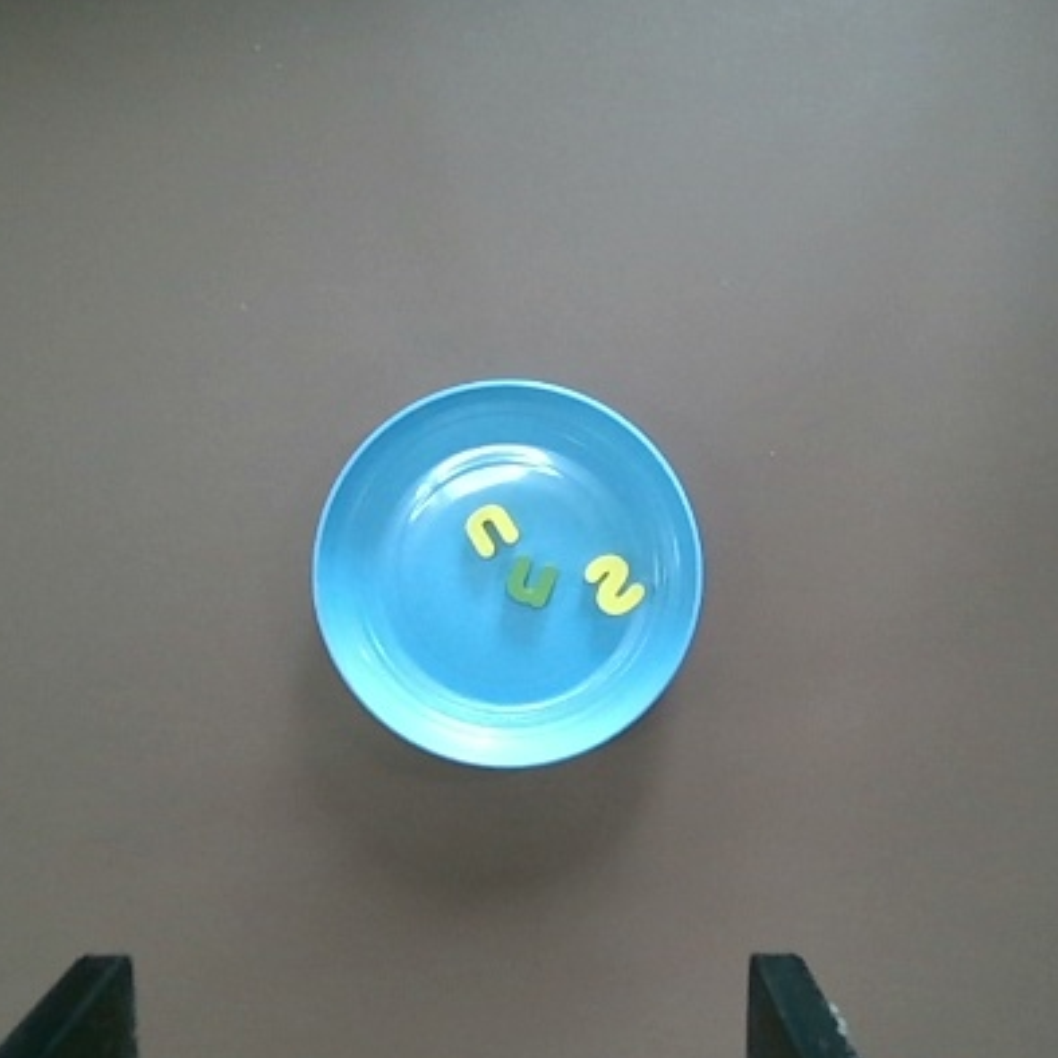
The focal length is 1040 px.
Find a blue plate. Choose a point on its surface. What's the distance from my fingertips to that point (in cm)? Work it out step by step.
Where the fingertips would meet: at (445, 977), depth: about 16.4 cm
Blue plate: at (498, 651), depth: about 55.1 cm
Ahead = object depth - fingertip depth = 55.1 - 16.4 = 38.7 cm
Right of the fingertips: about 0.4 cm
Down from the fingertips: about -2.7 cm
Straight-line distance = sqrt(ahead^2 + right^2 + down^2) = sqrt(38.7^2 + 0.4^2 + (-2.7)^2) = 38.8 cm
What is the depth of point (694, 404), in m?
0.548
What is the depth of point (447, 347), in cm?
54.3
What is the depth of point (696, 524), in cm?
55.2
